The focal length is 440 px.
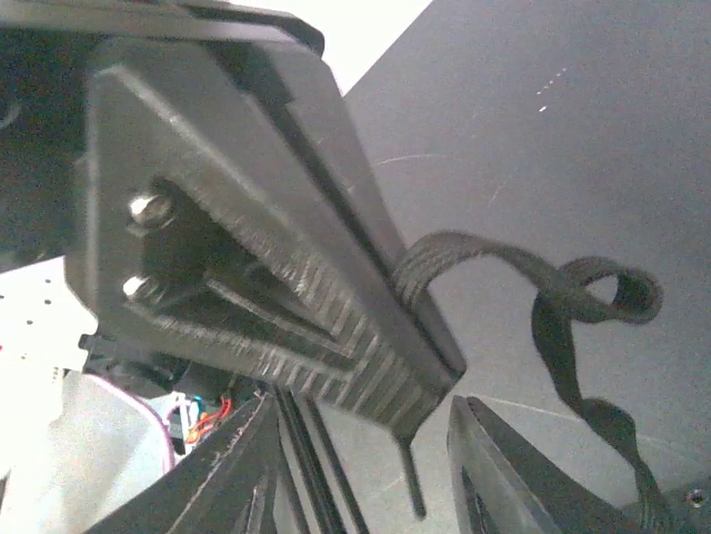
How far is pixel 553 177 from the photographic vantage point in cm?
32.9

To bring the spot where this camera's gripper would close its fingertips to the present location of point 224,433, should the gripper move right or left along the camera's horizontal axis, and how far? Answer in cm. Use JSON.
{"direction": "left", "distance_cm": 2.4}

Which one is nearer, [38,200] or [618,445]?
[38,200]

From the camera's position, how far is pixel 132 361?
348mm

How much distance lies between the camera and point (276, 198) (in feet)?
0.226

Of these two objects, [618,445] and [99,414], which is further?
[99,414]

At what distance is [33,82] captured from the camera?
6.5 centimetres

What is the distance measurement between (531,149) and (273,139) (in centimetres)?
33.0

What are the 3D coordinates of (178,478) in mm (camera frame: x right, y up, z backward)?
(-24, -29, -60)

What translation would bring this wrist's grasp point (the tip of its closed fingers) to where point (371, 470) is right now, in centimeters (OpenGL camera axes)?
(1.2, -11.3, -21.9)

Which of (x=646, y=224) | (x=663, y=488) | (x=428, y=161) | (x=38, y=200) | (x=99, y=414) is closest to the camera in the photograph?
(x=38, y=200)

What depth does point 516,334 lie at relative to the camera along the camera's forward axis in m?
0.294

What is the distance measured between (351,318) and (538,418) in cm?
23.5

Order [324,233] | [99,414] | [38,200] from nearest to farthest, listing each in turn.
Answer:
1. [324,233]
2. [38,200]
3. [99,414]

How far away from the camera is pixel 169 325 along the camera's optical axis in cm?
9.2

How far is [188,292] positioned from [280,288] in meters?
0.021

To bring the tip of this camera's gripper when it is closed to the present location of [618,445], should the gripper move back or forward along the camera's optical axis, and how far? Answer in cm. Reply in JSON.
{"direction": "forward", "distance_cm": 13.6}

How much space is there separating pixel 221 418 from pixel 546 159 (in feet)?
1.200

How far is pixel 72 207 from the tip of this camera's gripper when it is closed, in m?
0.082

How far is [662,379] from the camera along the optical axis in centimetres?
23.3

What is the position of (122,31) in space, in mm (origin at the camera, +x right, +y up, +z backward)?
(-36, 37, -67)

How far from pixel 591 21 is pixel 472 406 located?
1.375ft

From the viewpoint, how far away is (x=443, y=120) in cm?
43.5

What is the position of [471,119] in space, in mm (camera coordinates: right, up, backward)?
(114, 141, -411)

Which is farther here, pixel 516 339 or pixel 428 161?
pixel 428 161

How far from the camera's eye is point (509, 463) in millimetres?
63
